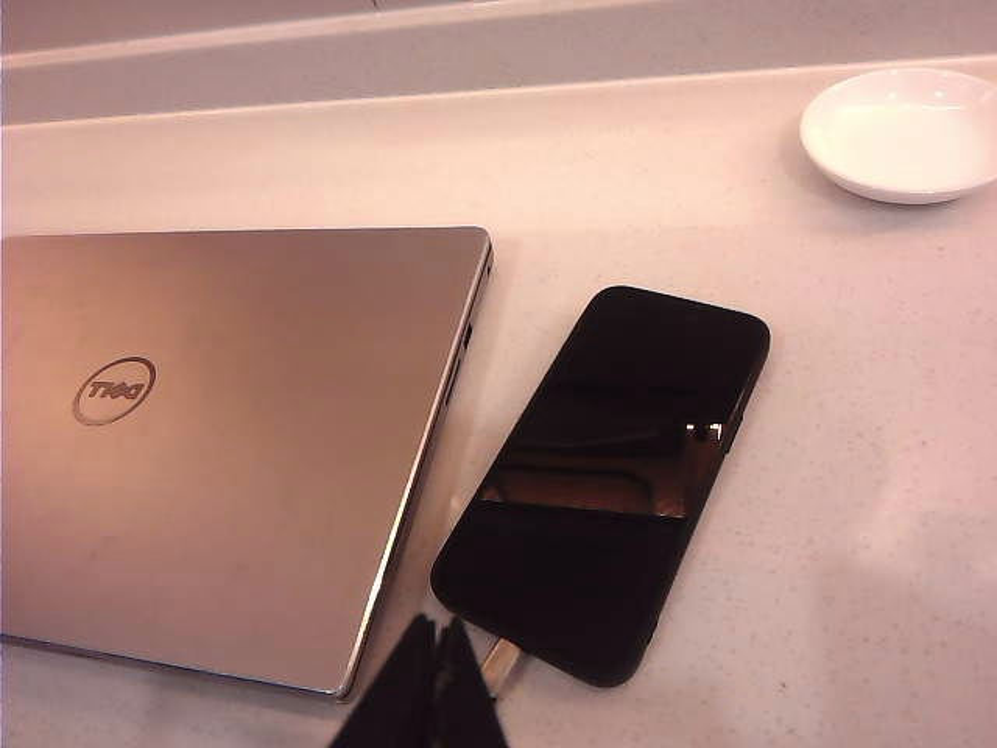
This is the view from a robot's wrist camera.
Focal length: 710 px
Input: If the robot visits the phone first and then the round logo, which way does it travel between them, left or right?
Output: left
Input: Which way would you flick the round logo, left or right from the camera's view, to shrink its gap to the phone?
Output: right
Input: To slide the laptop to the nearest side edge of the photo, which way should it move, right or left?
Output: left
Input: To find the laptop in a copy of this photo flipped top-to-bottom, should you look on the right or left?
Output: left
Input: Suppose you tipped the photo onto its side so its top edge faced right. Which of the phone or the round logo would sit nearer the right edge?
Output: the round logo
